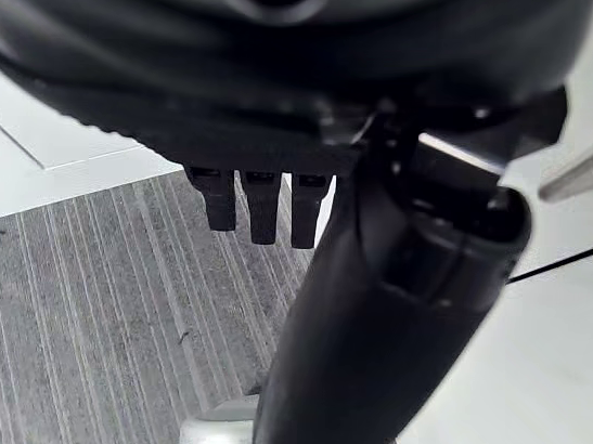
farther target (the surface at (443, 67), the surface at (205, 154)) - The surface at (205, 154).
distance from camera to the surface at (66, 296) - 0.655 metres.
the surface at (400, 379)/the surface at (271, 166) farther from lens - The surface at (271, 166).
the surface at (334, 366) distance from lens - 0.063 metres.
